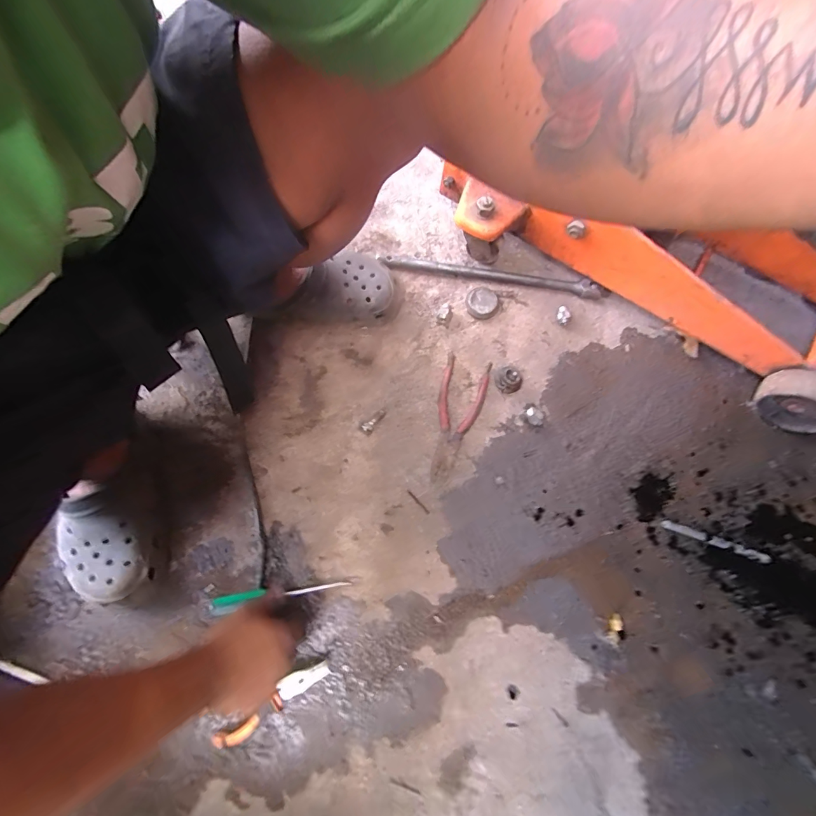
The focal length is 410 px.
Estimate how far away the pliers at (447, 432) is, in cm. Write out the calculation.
Edge pixels: (489, 363), (433, 482)
True span across the view ≈ 19.1 cm
Apparent span = √((489 - 433)² + (482 - 363)²) = 132 px
Distance = focal length × true span / apparent span = 410 × 19.1 / 132 = 59.3 cm
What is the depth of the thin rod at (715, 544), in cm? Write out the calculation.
Edge pixels: (659, 522), (771, 561)
True span across the view ≈ 16.5 cm
Apparent span = √((771 - 659)² + (561 - 522)²) = 119 px
Distance = focal length × true span / apparent span = 410 × 16.5 / 119 = 56.8 cm
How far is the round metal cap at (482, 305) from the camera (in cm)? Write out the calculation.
Edge pixels: (465, 303), (501, 303)
True span across the view ≈ 5.7 cm
Apparent span = 501 - 465 = 36 px
Distance = focal length × true span / apparent span = 410 × 5.7 / 36 = 64.9 cm
